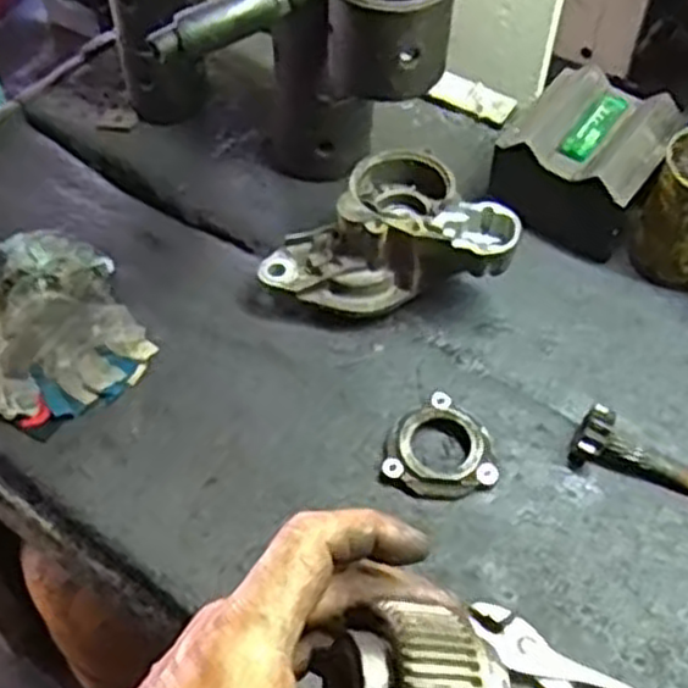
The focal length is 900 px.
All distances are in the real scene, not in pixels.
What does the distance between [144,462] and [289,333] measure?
159 mm

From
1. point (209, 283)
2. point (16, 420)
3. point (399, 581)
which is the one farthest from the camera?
point (209, 283)

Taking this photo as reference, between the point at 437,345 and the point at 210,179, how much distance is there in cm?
27.9

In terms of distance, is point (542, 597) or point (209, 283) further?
point (209, 283)

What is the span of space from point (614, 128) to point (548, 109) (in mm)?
56

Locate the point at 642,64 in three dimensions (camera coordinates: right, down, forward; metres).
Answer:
(0.477, -0.448, 1.460)

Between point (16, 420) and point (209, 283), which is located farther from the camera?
point (209, 283)

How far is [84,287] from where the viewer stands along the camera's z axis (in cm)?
76.8

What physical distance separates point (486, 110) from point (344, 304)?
281mm

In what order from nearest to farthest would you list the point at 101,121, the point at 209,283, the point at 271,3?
the point at 271,3 < the point at 209,283 < the point at 101,121

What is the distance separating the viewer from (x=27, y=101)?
0.877 meters

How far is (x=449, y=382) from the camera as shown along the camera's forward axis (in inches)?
27.53

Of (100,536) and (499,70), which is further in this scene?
(499,70)

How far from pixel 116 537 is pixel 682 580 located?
38.5cm

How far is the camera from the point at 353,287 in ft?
2.319

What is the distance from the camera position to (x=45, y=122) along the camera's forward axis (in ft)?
2.843

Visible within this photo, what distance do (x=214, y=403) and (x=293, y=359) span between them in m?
0.073

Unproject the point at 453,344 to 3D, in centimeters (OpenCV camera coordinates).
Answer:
(8.6, 0.0, 71.9)

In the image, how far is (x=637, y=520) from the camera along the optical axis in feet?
2.083

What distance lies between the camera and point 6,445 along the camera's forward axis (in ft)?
2.197

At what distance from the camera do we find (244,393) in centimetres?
70.3

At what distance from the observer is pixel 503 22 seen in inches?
38.59

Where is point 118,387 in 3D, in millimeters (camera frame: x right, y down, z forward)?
(-178, 34, 706)
